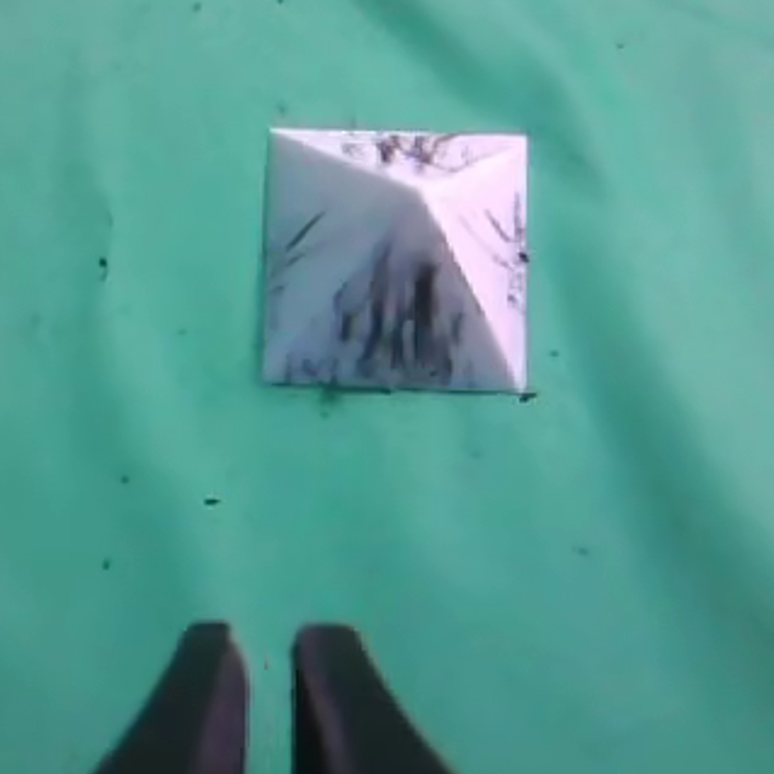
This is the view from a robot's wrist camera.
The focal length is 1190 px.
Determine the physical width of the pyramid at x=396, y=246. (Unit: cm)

About 6.1 centimeters

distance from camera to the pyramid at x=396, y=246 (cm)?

About 27.6 centimeters

